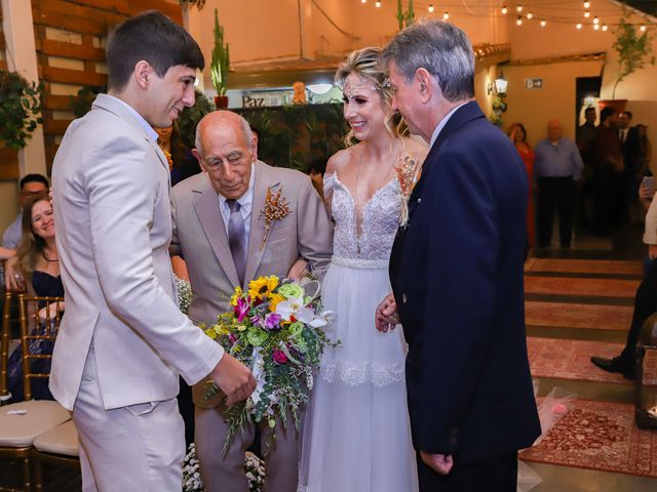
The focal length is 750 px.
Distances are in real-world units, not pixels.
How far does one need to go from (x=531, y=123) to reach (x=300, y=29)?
5.14 m

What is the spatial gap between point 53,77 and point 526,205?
6.09 m

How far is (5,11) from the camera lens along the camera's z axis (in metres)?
6.21

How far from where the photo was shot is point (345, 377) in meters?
2.83

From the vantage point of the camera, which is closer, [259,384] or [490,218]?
[490,218]

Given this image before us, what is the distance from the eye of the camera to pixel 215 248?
2.73 m

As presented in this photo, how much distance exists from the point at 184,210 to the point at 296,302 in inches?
25.7

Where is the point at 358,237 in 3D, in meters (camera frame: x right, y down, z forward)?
(0.12, -0.03, 2.88)

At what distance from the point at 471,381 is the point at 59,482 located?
2.90 meters

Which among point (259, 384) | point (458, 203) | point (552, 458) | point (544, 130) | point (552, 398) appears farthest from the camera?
point (544, 130)

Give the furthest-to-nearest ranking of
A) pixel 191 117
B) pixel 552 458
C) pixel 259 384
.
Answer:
1. pixel 191 117
2. pixel 552 458
3. pixel 259 384

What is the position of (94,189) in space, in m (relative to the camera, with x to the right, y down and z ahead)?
(-0.53, -0.13, 1.71)

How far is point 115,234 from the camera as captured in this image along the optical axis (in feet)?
5.56

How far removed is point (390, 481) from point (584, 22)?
13624 millimetres

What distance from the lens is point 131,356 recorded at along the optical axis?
6.12 feet

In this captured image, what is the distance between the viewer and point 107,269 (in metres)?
1.71

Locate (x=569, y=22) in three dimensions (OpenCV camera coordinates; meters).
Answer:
(4.70, -4.37, 14.59)

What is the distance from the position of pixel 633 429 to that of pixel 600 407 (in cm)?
37

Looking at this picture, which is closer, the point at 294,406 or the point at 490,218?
the point at 490,218

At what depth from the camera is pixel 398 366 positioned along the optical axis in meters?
2.81

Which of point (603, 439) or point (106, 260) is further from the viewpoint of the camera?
point (603, 439)

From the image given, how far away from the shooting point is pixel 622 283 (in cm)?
834

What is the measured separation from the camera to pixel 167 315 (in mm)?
1760
